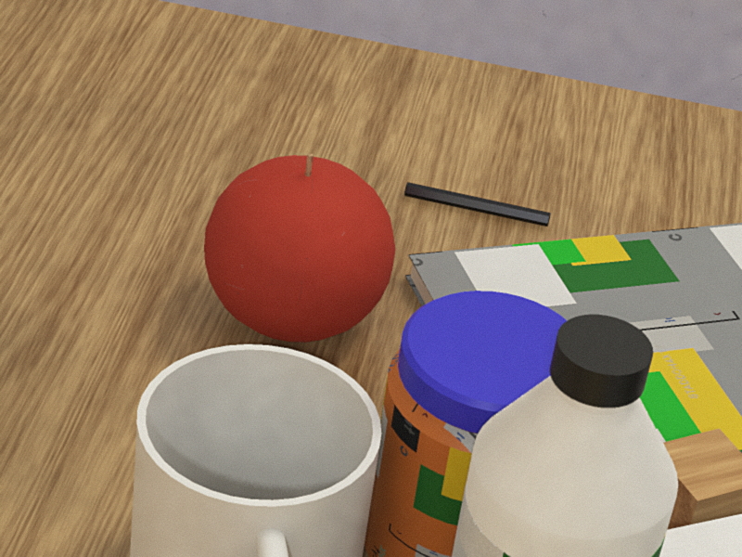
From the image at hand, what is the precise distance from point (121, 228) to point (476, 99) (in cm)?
23.5

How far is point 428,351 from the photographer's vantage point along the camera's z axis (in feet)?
2.126

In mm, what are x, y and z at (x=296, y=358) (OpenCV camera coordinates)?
(-28, 30, 678)

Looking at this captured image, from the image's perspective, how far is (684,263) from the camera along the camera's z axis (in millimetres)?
873

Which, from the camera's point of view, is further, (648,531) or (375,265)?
(375,265)

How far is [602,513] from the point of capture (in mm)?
563

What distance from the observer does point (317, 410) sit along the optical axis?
27.02 inches

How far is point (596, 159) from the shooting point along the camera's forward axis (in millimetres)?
967

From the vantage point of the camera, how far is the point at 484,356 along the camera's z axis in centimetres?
64.9

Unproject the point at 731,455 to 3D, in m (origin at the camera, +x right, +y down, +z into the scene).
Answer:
(0.144, 0.071, 0.731)

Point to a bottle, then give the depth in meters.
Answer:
(573, 458), 0.562 meters

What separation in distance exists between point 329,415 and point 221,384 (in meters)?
0.042

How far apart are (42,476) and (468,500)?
0.210 meters

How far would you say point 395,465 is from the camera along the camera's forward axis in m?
0.663

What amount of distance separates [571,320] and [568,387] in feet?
0.076

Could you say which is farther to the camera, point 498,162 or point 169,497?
point 498,162

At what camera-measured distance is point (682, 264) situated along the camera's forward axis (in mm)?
873

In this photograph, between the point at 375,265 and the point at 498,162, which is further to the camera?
the point at 498,162
